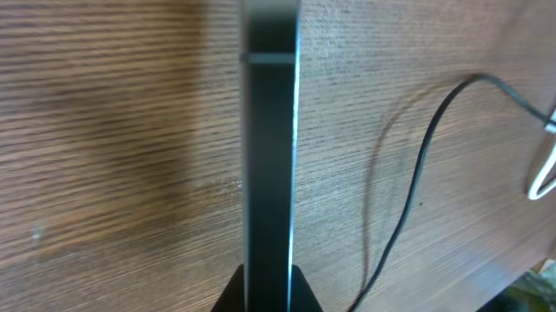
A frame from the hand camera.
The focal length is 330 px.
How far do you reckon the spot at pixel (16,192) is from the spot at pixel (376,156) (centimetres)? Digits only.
17.6
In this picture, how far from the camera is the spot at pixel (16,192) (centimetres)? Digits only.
10.2
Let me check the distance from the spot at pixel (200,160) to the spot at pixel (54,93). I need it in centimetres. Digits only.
5.6
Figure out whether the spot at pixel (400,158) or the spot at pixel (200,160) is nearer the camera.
spot at pixel (200,160)
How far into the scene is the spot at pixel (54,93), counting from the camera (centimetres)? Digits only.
9.7
